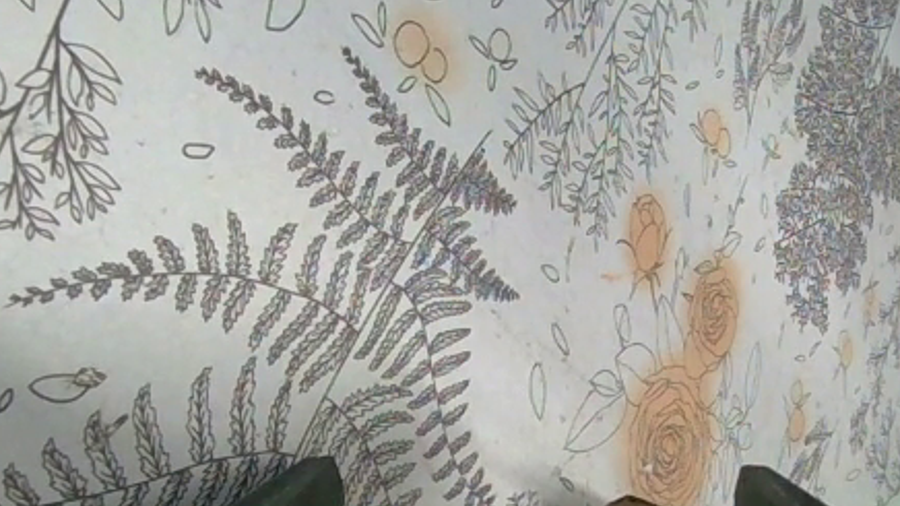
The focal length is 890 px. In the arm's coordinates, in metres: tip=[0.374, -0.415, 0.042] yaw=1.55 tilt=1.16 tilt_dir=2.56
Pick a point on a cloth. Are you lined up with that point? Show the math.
Cloth: at (215, 170)
Spot straight below the gripper: (412, 464)
Error right in the picture ≈ -0.042 m
Error up in the picture ≈ 0.049 m
Picture right, in the arm's axes = (cos(yaw), sin(yaw)) = (cos(1.55), sin(1.55)) = (0.021, 1.000)
Picture up, in the arm's axes = (-sin(yaw), cos(yaw)) = (-1.000, 0.021)
Move = error right × picture right + error up × picture up = -0.042 × (0.021, 1.000) + 0.049 × (-1.000, 0.021) = (-0.050, -0.041) m
Target = tip + move = (0.374, -0.415) + (-0.050, -0.041) = (0.324, -0.456) m
Distance to move = √((-0.050)² + (-0.041)²) = 0.065 m
Lined up (within 0.02 m)? 0.065 ≥ 0.02, so no
